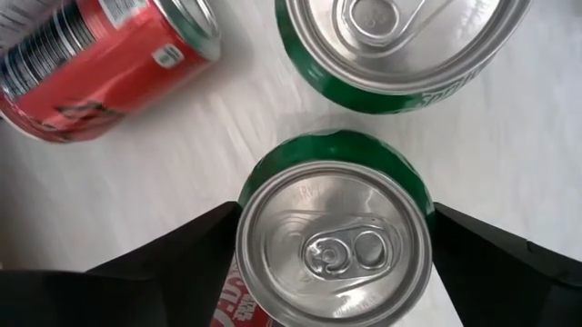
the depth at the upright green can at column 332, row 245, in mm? Close to 86 mm.
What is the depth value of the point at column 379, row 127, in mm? Looks like 191 mm.
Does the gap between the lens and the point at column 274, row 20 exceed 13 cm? yes
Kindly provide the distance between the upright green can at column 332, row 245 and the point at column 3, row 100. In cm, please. Just about 19.4 cm.
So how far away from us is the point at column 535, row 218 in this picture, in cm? It's roughly 18.8 cm from the lens.
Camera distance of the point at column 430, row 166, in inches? Close to 7.5 in.
